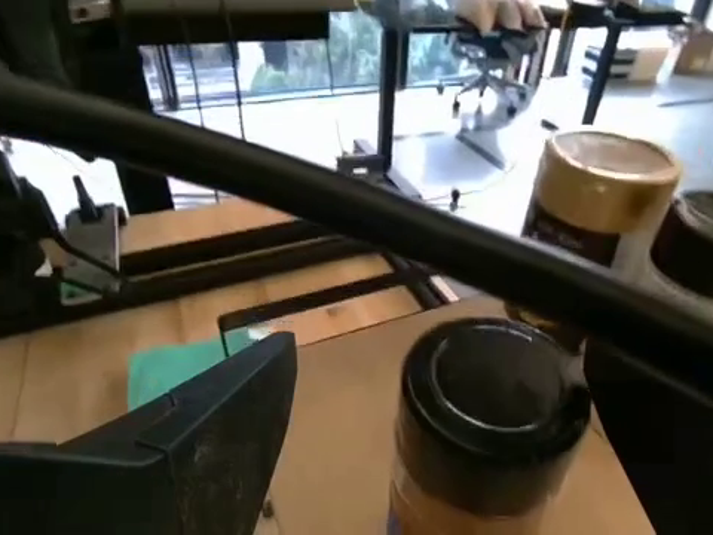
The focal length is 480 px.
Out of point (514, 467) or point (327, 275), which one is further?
point (327, 275)

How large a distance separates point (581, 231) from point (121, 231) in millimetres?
563

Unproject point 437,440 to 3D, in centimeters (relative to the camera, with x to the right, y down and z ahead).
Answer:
(1.5, 3.1, 8.5)

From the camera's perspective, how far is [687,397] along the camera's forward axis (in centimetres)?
6.9

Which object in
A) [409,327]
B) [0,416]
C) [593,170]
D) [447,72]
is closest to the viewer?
[593,170]

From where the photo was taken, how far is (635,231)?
0.627ft

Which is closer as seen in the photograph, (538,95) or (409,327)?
(409,327)

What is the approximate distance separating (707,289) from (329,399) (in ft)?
0.54

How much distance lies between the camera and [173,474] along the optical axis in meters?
0.06

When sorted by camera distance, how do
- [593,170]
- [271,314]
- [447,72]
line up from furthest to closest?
[447,72] > [271,314] > [593,170]

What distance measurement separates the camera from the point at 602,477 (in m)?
0.20

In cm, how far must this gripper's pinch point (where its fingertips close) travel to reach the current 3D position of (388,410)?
12.8

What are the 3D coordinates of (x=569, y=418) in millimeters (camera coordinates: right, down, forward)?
(39, 27, 84)

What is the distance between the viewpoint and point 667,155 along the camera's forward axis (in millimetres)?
198

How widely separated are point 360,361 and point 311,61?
3.36 m

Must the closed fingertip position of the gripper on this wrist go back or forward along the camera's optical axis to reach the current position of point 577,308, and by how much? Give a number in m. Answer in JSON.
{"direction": "back", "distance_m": 0.055}

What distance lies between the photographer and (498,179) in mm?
2518

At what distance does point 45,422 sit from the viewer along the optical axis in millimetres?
397

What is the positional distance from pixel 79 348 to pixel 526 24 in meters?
2.10

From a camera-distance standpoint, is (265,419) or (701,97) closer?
(265,419)

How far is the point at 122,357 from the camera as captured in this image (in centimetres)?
45.2

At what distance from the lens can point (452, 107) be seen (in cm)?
331.2

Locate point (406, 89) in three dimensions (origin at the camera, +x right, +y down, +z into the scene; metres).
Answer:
(0.385, -1.347, 3.631)

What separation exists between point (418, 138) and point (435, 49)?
3.033ft

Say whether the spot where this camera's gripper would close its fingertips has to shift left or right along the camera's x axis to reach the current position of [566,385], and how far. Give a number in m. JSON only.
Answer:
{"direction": "right", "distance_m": 0.020}

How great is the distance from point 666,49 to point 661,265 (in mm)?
4380

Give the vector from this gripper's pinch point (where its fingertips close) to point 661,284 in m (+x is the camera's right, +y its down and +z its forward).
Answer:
(0.093, -0.013, 0.060)
